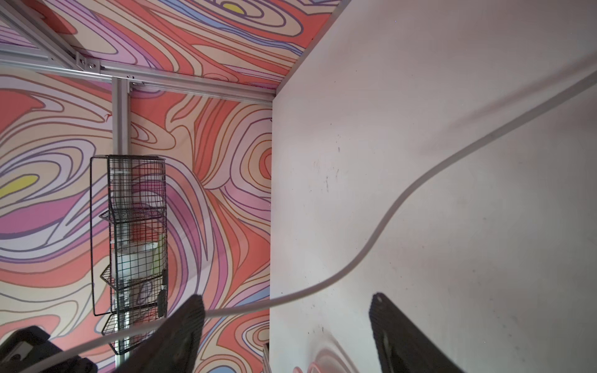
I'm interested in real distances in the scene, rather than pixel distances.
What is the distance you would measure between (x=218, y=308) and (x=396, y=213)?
0.622m

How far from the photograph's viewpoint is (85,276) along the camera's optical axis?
0.513 m

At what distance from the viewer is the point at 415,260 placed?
0.167m

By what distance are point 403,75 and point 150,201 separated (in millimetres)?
590

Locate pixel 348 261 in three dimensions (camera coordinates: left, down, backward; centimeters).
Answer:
(-7.4, 8.5, -25.0)

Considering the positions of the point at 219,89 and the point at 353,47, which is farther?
the point at 219,89

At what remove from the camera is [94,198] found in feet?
1.681

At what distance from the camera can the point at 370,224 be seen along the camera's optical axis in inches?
8.49

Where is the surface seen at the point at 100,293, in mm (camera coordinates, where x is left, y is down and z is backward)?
(465, 254, -523)

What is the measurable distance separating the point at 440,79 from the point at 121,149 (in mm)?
620

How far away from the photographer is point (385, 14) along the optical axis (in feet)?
0.655

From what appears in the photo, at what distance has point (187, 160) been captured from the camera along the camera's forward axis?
58.0 cm

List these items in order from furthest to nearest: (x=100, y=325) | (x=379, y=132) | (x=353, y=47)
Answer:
(x=100, y=325), (x=353, y=47), (x=379, y=132)

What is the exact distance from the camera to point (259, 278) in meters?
0.658

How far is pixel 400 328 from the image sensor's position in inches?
2.90

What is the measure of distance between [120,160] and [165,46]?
10.68 inches

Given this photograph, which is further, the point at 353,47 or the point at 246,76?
the point at 246,76
